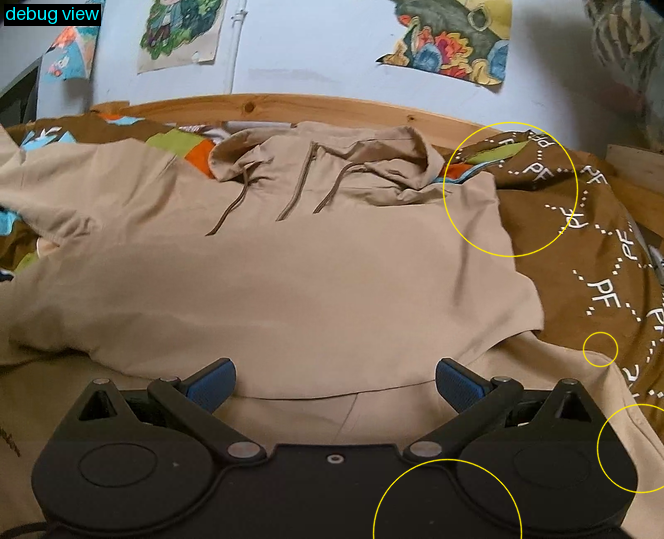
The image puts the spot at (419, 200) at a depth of 14.1 inches.
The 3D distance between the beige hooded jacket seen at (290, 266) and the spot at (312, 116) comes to 13.0 inches.
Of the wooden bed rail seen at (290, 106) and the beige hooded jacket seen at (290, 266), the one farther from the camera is the wooden bed rail.
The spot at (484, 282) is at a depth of 8.8 inches.
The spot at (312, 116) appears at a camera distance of 18.5 inches.
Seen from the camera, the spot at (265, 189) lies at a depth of 14.7 inches.
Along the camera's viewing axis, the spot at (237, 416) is 6.4 inches out.
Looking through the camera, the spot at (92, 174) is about 12.9 inches away.
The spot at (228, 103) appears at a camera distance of 19.1 inches.
